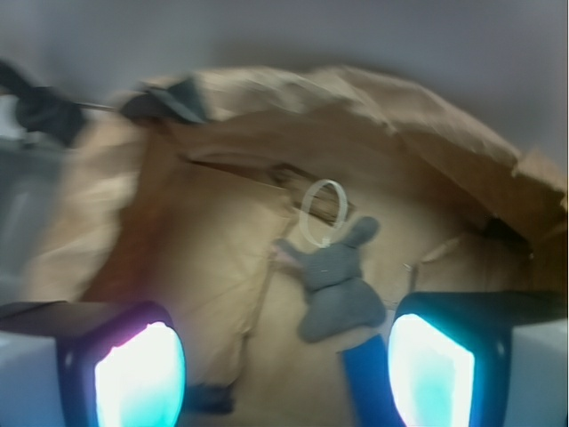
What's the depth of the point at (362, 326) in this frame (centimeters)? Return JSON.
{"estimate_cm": 20.2}

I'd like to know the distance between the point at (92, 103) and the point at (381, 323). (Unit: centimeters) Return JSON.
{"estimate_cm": 35.0}

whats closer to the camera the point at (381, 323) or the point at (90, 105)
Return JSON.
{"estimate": "point at (381, 323)"}

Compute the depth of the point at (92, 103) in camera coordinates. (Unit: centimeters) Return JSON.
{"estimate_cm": 30.4}

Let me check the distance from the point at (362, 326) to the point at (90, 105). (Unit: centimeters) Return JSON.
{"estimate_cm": 34.2}

